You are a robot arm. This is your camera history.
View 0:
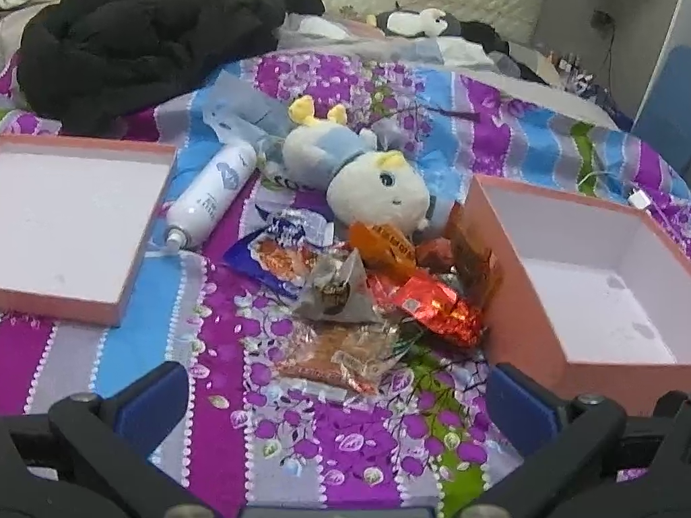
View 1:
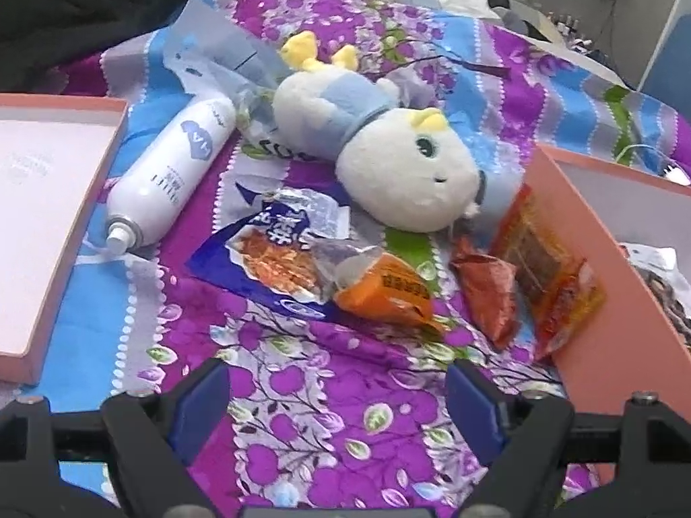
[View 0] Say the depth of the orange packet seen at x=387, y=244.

56.2 cm

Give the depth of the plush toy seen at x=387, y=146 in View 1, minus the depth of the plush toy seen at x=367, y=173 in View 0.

-19.7 cm

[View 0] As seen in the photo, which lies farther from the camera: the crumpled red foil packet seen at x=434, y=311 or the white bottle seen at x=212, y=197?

the white bottle

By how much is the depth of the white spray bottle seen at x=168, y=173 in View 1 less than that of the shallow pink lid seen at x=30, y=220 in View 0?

17.0 cm

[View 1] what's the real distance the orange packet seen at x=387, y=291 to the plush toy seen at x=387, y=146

14.8 cm

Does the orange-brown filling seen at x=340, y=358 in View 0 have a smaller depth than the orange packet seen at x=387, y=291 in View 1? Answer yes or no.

no

